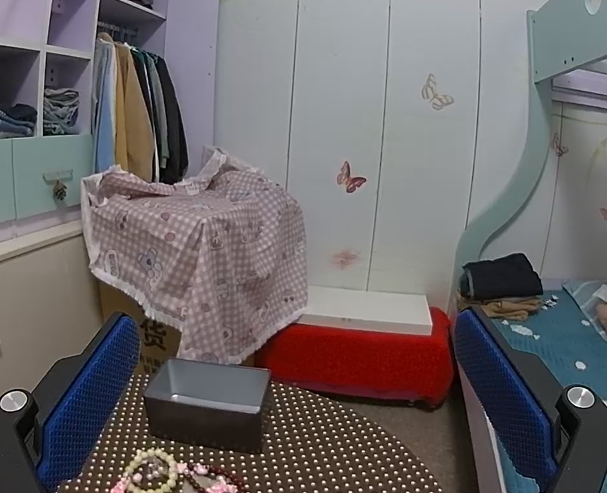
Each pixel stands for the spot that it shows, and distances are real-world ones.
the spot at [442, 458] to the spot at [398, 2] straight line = 1.8 m
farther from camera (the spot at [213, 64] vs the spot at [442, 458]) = The spot at [213, 64]
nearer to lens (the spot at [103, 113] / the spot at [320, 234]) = The spot at [103, 113]
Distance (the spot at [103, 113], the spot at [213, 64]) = 0.6 m
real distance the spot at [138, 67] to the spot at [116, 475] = 1.5 m
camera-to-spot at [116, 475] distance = 0.4 m
